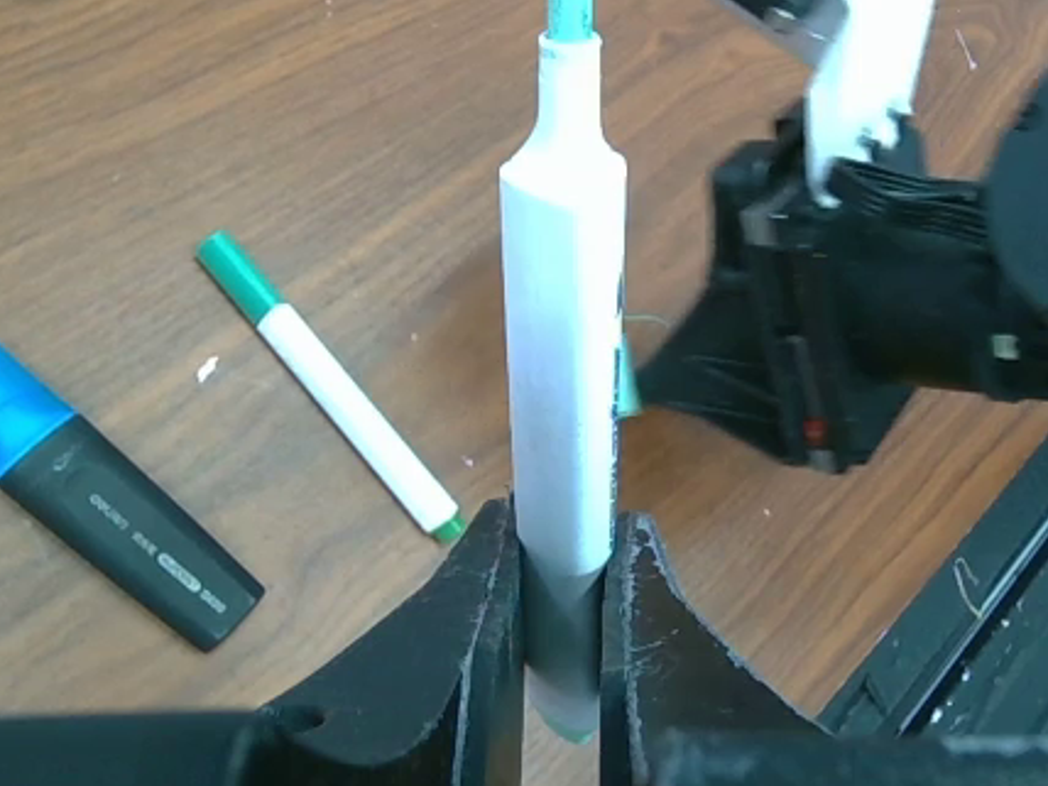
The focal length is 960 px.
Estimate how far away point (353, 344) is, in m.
0.318
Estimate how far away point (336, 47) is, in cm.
34.4
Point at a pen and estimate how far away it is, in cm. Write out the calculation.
Position in the image: (561, 314)
Opposite edges: (508, 344), (623, 344)
Span in pixels = 623 - 508 = 115 px
Real span: about 1.2 cm
Depth = focal length * real span / span in pixels = 960 * 1.2 / 115 = 10.0 cm
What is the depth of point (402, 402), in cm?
32.0
